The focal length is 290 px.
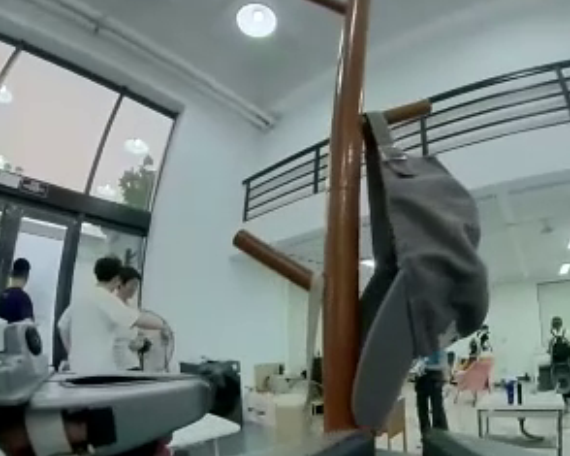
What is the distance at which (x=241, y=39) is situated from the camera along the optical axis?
442.9 centimetres

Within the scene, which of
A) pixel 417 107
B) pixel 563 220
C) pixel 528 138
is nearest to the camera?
pixel 417 107

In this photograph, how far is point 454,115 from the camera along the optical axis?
8.734ft

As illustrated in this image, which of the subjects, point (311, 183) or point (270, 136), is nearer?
point (311, 183)

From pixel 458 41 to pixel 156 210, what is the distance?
14.122ft

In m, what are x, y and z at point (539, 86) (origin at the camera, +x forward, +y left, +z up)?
(2.010, -2.177, 1.498)

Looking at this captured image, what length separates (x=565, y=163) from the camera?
1597mm

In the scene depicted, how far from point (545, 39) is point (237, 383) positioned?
16.895 ft

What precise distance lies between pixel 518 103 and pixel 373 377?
3.130m

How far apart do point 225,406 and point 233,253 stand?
221.8 cm

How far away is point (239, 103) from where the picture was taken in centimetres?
489.9

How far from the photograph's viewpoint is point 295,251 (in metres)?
4.545

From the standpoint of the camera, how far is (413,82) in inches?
129.61

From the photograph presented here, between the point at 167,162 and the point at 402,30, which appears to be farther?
the point at 167,162

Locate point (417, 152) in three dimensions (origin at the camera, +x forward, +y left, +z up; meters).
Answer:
(2.852, -1.302, 0.833)

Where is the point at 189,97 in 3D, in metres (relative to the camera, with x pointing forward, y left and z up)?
(4.698, 1.521, 1.958)

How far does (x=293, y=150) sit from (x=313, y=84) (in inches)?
44.31

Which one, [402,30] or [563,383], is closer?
[563,383]

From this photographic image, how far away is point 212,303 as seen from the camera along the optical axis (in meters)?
4.219

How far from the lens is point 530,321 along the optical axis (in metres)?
4.185

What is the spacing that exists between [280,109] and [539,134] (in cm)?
403.4

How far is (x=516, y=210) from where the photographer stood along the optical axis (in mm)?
2498

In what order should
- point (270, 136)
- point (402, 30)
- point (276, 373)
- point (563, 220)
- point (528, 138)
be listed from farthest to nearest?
point (270, 136)
point (276, 373)
point (402, 30)
point (563, 220)
point (528, 138)
